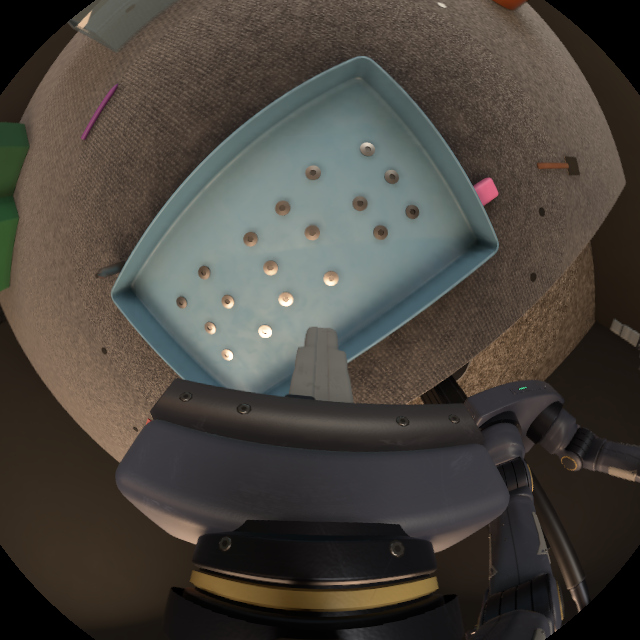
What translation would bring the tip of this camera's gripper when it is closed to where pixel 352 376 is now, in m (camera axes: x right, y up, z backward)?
(0.066, -0.102, -0.307)

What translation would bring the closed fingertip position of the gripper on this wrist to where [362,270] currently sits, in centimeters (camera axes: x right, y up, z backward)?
(6.9, 9.5, -21.4)

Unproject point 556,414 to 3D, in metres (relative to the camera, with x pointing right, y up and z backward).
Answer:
(0.709, -0.283, -0.407)

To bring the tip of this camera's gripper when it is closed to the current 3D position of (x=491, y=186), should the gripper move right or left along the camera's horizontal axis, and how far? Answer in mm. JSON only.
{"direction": "right", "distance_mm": 309}

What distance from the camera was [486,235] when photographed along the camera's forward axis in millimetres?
311

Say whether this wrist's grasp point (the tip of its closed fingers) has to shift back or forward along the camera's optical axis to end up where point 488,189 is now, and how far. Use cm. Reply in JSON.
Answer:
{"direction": "forward", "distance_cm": 13.6}

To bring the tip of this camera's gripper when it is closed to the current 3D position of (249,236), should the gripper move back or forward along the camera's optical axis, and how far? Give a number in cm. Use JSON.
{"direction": "forward", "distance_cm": 18.9}

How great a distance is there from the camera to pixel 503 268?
37.8 centimetres

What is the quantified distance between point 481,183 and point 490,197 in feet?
0.10

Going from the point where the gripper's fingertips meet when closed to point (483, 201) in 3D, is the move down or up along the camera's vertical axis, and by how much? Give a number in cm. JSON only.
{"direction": "up", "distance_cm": 22.4}

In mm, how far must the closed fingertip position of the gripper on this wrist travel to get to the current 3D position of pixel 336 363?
46

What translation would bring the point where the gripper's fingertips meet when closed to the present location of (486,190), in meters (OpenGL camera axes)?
(0.296, 0.244, -0.137)

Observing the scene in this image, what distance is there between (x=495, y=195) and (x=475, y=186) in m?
0.05

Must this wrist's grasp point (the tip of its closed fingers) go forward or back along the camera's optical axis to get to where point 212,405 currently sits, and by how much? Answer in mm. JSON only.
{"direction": "back", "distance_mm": 98}

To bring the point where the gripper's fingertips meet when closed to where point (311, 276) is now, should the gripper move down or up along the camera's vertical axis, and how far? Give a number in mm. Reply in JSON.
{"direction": "up", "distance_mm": 85}

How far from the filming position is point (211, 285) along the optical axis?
0.38 m

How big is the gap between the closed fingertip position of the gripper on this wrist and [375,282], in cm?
25.3

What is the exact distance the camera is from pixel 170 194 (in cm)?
32.1

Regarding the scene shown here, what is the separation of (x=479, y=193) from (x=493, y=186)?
4.1 cm

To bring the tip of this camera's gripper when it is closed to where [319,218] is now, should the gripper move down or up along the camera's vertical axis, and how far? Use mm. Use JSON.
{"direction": "up", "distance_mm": 172}
